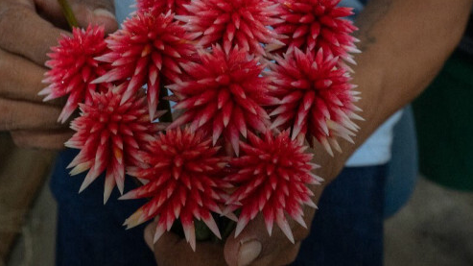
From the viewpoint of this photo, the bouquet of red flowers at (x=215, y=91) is 36.4 centimeters away.
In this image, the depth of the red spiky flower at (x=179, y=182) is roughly 38.1 centimeters.
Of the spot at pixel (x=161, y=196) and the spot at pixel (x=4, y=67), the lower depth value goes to the spot at pixel (x=161, y=196).
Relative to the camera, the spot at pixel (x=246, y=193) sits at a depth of 37.8 centimeters.
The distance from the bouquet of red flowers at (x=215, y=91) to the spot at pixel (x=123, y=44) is 6.1 centimeters.
